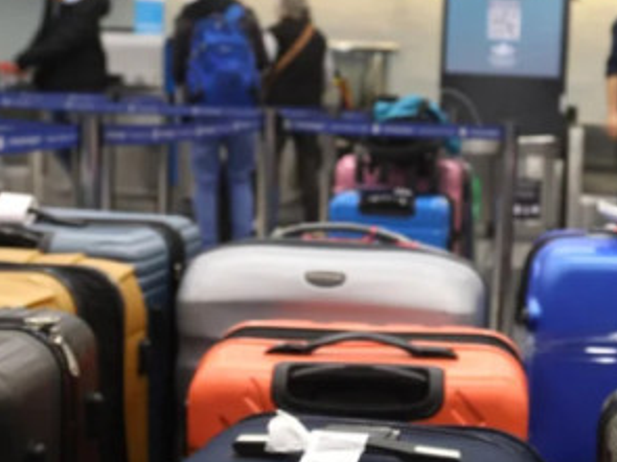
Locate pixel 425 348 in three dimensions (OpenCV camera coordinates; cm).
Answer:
(20, 20, 165)

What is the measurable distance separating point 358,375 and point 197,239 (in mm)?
1229

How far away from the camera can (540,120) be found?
7376 mm

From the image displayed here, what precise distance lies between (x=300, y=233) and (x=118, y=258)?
66 centimetres

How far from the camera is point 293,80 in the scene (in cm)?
690

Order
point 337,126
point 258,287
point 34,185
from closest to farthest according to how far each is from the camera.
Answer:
point 258,287, point 337,126, point 34,185

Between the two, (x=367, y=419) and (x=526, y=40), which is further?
(x=526, y=40)

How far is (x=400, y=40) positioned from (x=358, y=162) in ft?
20.9

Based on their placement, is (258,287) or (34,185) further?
(34,185)

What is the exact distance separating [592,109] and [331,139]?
6241mm

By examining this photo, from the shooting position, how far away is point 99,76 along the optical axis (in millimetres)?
6402

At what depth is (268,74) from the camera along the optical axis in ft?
22.7

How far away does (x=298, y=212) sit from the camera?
811cm

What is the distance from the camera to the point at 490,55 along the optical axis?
7.46 metres

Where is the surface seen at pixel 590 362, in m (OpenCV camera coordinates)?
(0.71, 0.34, 2.36)

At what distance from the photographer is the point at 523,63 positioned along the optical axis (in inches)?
291

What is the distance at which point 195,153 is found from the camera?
581cm

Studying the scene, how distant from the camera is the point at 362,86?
35.1ft

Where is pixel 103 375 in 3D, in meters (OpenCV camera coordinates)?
(-0.38, 0.27, 1.95)

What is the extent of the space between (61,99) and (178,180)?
120 inches

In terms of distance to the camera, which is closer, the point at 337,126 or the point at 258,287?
the point at 258,287

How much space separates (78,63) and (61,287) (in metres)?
4.62

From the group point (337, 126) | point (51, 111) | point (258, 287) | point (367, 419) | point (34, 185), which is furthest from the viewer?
point (34, 185)
